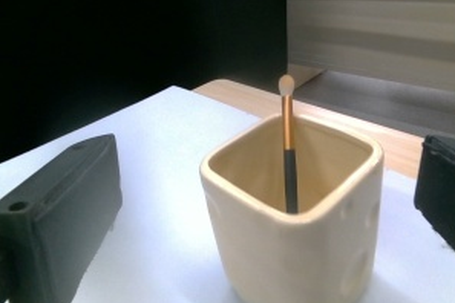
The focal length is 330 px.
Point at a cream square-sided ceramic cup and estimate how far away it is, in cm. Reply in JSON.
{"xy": [296, 256], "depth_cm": 15.5}
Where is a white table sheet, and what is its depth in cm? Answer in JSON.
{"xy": [153, 270], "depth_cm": 26.5}
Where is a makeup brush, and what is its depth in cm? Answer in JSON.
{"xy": [287, 84], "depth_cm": 22.3}
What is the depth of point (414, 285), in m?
0.224
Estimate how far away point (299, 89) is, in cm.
205.7
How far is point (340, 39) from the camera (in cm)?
151.1
